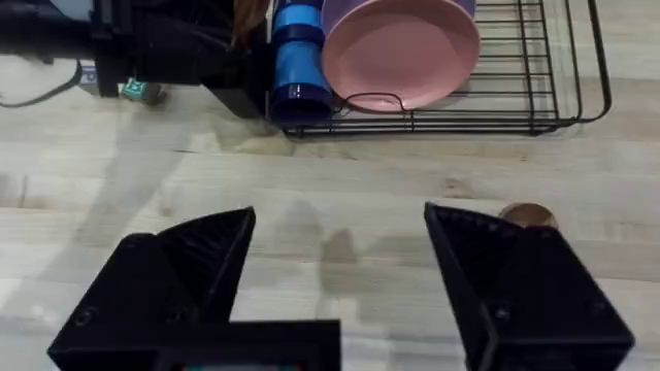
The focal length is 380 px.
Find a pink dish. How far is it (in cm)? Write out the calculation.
Pixel: (402, 46)
Edges: (322, 55), (477, 55)
Apparent size = 477 - 322 = 155 px
Actual size ~ 17.4 cm
Depth = focal length * actual size / apparent size = 380 * 17.4 / 155 = 42.7 cm
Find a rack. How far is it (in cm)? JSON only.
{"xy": [521, 96], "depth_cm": 52.4}
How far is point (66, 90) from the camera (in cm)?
53.6
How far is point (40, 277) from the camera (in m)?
0.486
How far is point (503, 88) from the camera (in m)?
0.528
